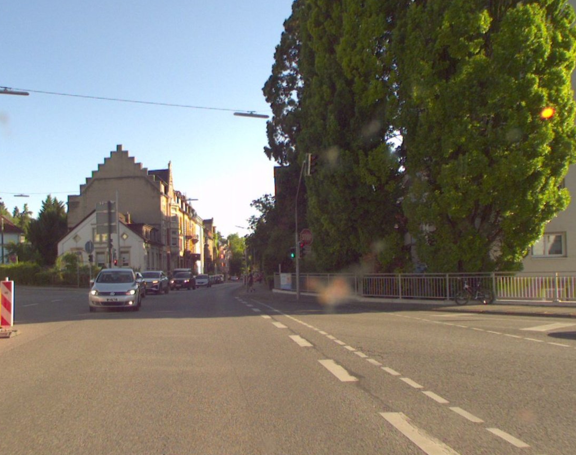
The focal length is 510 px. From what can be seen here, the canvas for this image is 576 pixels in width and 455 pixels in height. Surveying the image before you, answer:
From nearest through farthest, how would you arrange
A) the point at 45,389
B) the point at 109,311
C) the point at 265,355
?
the point at 45,389
the point at 265,355
the point at 109,311

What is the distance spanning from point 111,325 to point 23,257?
54531mm

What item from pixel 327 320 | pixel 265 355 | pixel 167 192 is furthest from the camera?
pixel 167 192

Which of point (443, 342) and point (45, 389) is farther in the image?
point (443, 342)

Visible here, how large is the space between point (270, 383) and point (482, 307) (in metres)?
16.6

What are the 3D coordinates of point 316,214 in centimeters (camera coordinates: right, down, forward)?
(116, -60, 2687)

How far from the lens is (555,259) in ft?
95.5

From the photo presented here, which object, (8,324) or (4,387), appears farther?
(8,324)

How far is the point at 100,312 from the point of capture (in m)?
16.4

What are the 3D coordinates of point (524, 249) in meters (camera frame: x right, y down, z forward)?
(9.61, 1.01, 23.45)

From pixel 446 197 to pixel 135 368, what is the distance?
16721 mm

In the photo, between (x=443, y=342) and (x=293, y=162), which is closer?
(x=443, y=342)

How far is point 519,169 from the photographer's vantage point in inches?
792

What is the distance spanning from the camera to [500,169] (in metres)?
20.6

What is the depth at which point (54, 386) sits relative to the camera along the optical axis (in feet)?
19.8

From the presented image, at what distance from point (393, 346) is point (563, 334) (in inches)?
178

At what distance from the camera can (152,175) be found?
7328 centimetres

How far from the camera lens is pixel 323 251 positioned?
29.6 m

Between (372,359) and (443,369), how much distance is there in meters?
1.15

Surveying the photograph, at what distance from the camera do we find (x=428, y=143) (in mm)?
22269

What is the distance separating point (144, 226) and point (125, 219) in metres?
4.18

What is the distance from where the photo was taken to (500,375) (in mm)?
7163

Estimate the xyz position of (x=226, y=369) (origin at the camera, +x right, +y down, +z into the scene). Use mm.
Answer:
(-953, 2046, 7304)
